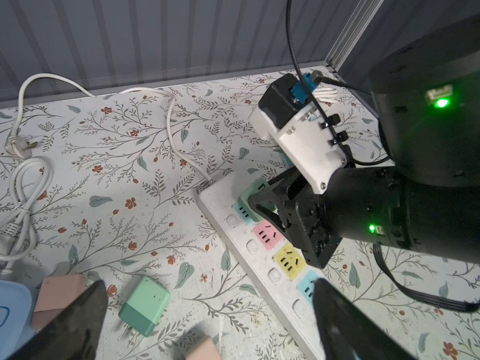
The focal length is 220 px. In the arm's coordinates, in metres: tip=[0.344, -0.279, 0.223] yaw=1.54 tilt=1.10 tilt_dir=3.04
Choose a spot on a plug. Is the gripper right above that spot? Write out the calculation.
Plug: pixel (142, 310)
Going straight down, the gripper lands at: (183, 322)
Gap right in the image ~ -0.047 m
Gap up in the image ~ 0.009 m
Image right, in the arm's axes = (cos(yaw), sin(yaw)) = (cos(1.54), sin(1.54)) = (0.031, 1.000)
Image up, in the arm's axes = (-sin(yaw), cos(yaw)) = (-1.000, 0.031)
Move = gap right * image right + gap up * image up = -0.047 * (0.031, 1.000) + 0.009 * (-1.000, 0.031) = (-0.010, -0.047) m
Goal = tip + move = (0.344, -0.279) + (-0.010, -0.047) = (0.334, -0.326) m
Distance to move = sqrt((-0.010)**2 + (-0.047)**2) = 0.048 m
Lined up (within 0.02 m)? 0.048 >= 0.02, so no
